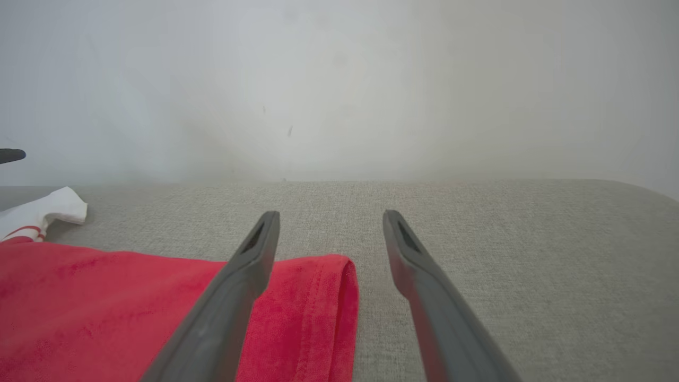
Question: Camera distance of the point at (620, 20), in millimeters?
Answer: Depth: 269 mm.

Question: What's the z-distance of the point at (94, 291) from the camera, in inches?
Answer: The point at (94, 291) sits about 6.5 in away.

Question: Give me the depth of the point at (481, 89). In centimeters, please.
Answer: Somewhere near 33.2 cm.

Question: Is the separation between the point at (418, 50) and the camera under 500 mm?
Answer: Yes

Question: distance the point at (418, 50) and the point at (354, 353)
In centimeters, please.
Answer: About 32.3 cm, straight-line.

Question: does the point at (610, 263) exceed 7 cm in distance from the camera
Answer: Yes

